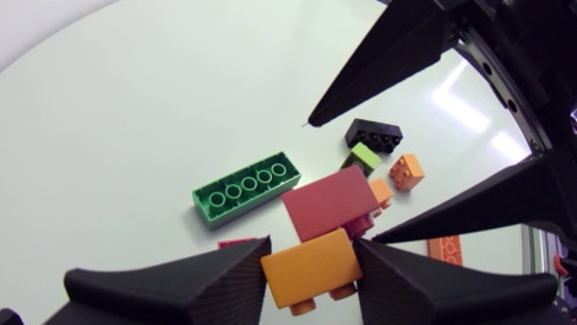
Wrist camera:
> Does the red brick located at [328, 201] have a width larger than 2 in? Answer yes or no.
No.
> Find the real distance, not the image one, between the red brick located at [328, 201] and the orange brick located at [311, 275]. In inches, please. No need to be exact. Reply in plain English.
Roughly 1 in.
